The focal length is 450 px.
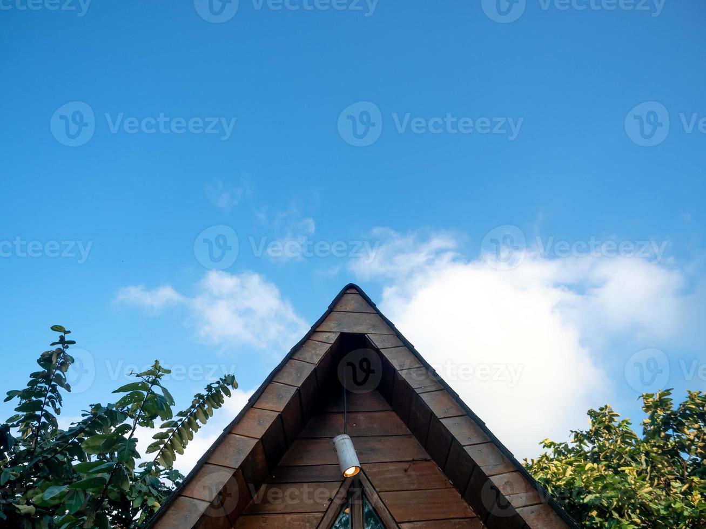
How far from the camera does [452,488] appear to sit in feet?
12.7

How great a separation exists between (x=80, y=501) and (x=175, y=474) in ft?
10.3

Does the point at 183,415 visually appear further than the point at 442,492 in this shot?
Yes

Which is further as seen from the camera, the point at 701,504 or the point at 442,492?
the point at 701,504

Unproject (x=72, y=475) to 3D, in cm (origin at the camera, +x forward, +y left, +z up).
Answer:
(545, 342, -258)

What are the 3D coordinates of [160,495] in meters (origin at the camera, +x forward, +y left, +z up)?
(5.64, 2.43, -2.92)

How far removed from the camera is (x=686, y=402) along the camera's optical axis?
10.2 m

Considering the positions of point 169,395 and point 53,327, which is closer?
point 169,395

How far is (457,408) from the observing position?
3686 mm

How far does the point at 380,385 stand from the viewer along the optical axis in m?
4.58

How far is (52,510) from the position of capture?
480cm

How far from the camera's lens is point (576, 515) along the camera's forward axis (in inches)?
288

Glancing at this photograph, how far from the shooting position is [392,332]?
426cm

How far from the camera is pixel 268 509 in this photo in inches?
146

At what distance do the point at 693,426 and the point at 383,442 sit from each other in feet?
31.5

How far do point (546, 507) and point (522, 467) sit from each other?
0.28 metres

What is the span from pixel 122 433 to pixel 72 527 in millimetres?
994

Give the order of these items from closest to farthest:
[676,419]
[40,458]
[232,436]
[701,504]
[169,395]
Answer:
[232,436], [169,395], [40,458], [701,504], [676,419]

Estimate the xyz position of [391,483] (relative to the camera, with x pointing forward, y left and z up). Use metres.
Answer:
(3.92, -0.34, -1.92)

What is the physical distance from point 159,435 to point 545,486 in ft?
20.5

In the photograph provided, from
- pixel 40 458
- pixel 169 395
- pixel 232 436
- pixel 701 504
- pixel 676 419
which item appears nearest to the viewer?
pixel 232 436

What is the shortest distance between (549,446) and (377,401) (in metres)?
6.65

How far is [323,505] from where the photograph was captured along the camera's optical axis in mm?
3760
